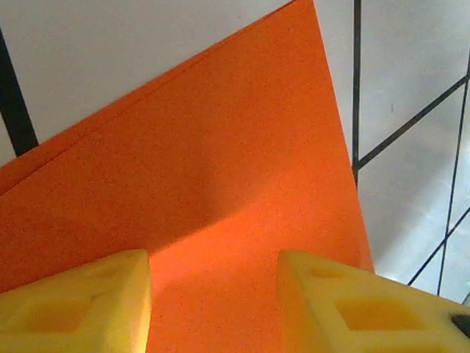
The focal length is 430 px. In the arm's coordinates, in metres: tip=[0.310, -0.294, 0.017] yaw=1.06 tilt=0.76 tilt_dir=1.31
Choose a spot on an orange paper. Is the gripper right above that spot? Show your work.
Orange paper: at (217, 171)
Spot straight below the gripper: (183, 251)
Offset right in the picture ≈ 0.011 m
Offset up in the picture ≈ 0.018 m
Picture right, in the arm's axes = (cos(yaw), sin(yaw)) = (cos(1.06), sin(1.06)) = (0.489, 0.872)
Picture up, in the arm's axes = (-sin(yaw), cos(yaw)) = (-0.872, 0.489)
Move = offset right · picture right + offset up · picture up = 0.011 · (0.489, 0.872) + 0.018 · (-0.872, 0.489) = (-0.010, 0.018) m
Target = tip + move = (0.310, -0.294) + (-0.010, 0.018) = (0.300, -0.276) m
Length of the move = √((-0.010)² + 0.018²) = 0.021 m
Lined up (within 0.02 m)? 0.021 ≥ 0.02, so no
